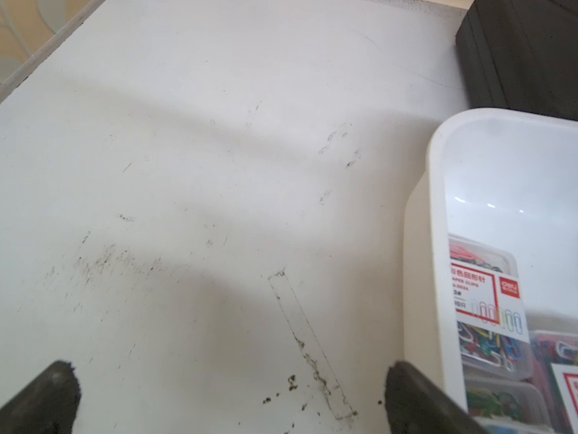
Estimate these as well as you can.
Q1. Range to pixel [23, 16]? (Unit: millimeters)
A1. 309

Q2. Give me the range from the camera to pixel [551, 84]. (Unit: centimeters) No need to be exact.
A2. 26

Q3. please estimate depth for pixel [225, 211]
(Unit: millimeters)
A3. 239

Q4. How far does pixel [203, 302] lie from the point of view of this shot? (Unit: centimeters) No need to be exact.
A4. 21

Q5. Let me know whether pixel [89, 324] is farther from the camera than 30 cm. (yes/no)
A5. No.

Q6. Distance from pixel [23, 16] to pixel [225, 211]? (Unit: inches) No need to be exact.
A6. 13

